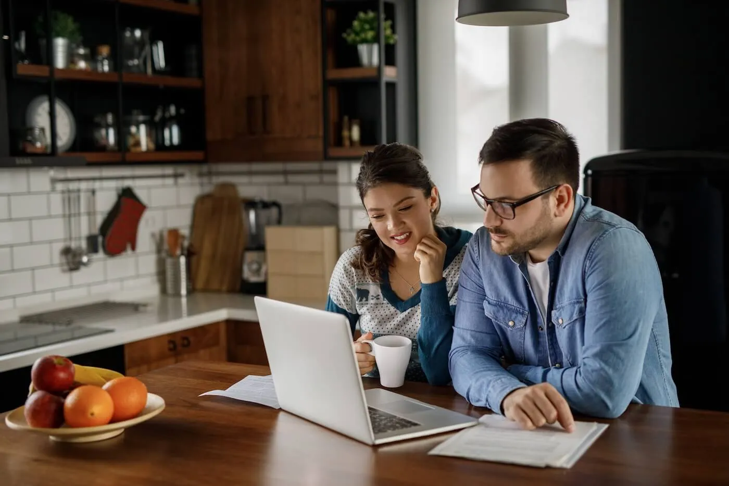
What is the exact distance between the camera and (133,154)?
12.8 ft

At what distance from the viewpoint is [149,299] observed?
167 inches

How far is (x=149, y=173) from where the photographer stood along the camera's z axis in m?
4.34

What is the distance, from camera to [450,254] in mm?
2422

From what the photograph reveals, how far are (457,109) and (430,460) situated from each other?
269 centimetres

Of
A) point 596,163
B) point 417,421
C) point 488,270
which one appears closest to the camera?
point 417,421

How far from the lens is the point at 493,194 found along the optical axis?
1890mm

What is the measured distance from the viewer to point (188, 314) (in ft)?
12.3

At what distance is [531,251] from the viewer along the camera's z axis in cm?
200

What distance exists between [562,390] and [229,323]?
2.35 metres

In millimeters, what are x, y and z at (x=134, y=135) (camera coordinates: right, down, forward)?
(-1061, -494, 3994)

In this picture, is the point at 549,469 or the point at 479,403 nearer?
the point at 549,469

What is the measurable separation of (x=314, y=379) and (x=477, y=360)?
0.42 metres

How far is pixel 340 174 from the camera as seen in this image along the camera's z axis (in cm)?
402

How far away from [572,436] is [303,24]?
2.75 m

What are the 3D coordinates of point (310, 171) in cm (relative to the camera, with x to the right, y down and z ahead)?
(-27, -36, 433)

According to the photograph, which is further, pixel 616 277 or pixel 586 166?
pixel 586 166

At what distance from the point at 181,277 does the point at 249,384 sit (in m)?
2.33

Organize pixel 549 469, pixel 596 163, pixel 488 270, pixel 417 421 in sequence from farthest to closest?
1. pixel 596 163
2. pixel 488 270
3. pixel 417 421
4. pixel 549 469

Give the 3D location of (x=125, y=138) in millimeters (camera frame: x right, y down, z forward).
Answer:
(-1070, -467, 3887)

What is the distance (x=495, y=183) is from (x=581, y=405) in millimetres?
500

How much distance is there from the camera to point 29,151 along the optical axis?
11.3 feet

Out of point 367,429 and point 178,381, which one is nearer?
point 367,429
